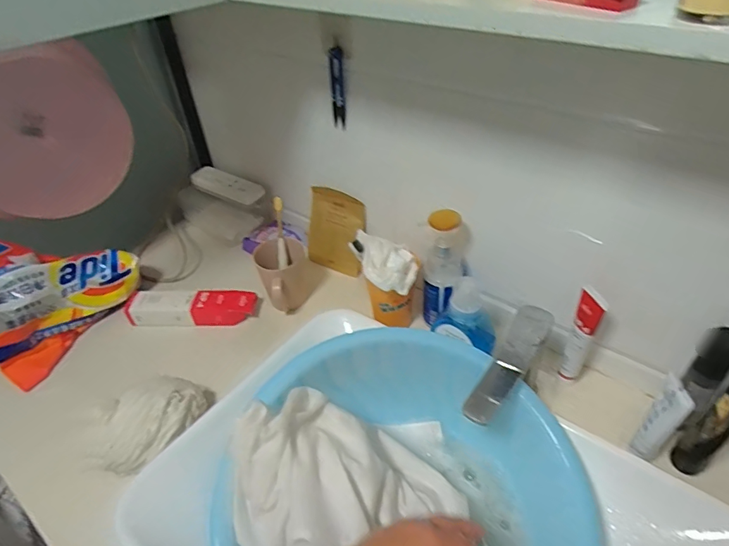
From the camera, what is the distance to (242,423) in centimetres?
44.2

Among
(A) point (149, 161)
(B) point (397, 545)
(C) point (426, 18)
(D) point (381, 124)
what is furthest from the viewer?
(A) point (149, 161)

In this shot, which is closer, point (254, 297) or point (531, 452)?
point (531, 452)

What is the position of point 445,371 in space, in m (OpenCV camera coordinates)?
(0.105, 0.128, 0.603)

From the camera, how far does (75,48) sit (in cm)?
60.7

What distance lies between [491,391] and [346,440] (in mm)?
171

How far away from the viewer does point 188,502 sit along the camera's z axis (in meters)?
0.571

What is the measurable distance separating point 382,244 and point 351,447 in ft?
0.989

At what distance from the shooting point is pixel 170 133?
0.951m

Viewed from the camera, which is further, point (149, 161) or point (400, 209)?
point (149, 161)

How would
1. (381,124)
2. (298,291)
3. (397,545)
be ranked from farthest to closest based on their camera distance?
(298,291) → (381,124) → (397,545)

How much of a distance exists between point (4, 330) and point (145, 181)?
1.269ft

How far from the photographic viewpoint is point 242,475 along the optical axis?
444 mm

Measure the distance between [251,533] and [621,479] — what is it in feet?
1.392

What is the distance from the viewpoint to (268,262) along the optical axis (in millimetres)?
775

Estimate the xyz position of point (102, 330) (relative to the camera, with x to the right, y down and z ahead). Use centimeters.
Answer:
(-44.3, 9.8, 78.9)

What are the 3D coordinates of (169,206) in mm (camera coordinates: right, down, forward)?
(-406, -138, 976)

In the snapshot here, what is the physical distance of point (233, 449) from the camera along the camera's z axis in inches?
17.57

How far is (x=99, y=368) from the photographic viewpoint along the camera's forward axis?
77.7 cm

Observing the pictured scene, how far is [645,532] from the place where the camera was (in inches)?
19.79

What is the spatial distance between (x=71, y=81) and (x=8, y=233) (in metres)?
0.339

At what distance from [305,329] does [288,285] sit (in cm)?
9.2
